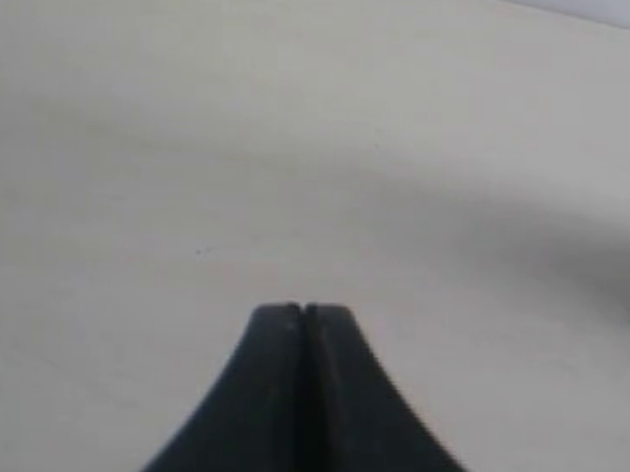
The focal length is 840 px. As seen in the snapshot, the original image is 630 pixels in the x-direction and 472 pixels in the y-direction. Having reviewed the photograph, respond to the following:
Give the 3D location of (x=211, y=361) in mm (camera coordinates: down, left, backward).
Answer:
(50, 42, -345)

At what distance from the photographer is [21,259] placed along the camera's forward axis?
0.36 meters

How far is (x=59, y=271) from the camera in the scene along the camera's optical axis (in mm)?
361

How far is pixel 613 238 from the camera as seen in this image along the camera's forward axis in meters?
0.47

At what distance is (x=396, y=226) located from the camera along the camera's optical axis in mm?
434

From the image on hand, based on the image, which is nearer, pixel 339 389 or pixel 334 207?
pixel 339 389

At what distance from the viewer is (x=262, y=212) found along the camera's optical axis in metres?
0.42

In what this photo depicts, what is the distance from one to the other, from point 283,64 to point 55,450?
0.30 m

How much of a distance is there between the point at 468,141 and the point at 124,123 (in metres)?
0.21

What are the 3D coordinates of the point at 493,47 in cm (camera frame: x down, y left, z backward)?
(-14.0, -13.3, -61.5)

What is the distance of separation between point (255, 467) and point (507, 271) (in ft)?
1.20

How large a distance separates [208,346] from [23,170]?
13.3cm

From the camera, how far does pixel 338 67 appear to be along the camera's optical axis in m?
0.54

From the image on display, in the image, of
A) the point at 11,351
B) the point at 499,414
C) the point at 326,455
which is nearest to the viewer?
the point at 326,455

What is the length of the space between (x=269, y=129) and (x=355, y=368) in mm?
383

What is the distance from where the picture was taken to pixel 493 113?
543mm

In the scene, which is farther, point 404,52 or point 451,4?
point 451,4

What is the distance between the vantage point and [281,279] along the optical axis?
15.24 inches

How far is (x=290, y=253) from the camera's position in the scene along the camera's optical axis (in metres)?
0.40

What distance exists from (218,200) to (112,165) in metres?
0.06

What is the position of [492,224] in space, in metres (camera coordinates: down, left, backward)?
(-0.006, -0.095, -0.455)

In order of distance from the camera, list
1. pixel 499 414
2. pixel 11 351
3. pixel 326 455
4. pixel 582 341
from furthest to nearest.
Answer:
1. pixel 582 341
2. pixel 499 414
3. pixel 11 351
4. pixel 326 455

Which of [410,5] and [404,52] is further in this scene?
[410,5]
